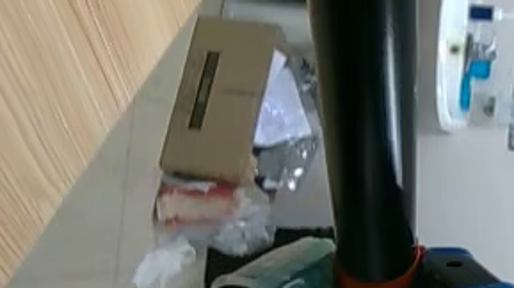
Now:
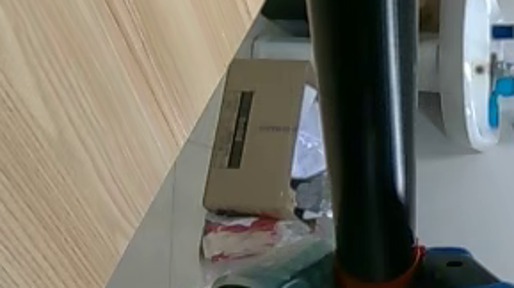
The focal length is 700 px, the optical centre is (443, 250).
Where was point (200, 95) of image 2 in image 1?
[148, 54]
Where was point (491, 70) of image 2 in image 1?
[466, 51]
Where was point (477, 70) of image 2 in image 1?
[452, 49]
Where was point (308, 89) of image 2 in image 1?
[277, 55]
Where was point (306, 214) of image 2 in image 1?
[267, 183]
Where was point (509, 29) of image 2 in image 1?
[487, 10]
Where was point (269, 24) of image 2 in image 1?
out of view
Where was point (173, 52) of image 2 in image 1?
[119, 7]
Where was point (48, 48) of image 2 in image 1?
out of view
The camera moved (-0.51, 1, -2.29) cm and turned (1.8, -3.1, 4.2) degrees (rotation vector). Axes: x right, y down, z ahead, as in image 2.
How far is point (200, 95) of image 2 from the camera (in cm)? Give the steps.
In image 1: (148, 54)
Lens distortion: small
Without the rotation = (148, 54) rotated by (-1.8, 3.1, -4.2) degrees = (181, 101)
Shift in x = 181 - 200 = -19 px
Pixels from centre = 181 - 443 = -262 px
Depth = (focal length * move right - pixels from centre * move ahead) / shift = (700 * (-0.51) - (-262) * (-2.29)) / (-19) = (-357 - 599.98) / (-19) = -956.98 / (-19) = 50.4 cm
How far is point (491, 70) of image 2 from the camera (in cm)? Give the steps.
In image 1: (466, 51)
Lens distortion: small
Without the rotation = (466, 51) rotated by (-1.8, 3.1, -4.2) degrees = (490, 72)
Shift in y = 72 - 70 = 2 px, too small to triangulate
Depth ≈ 236.3 cm
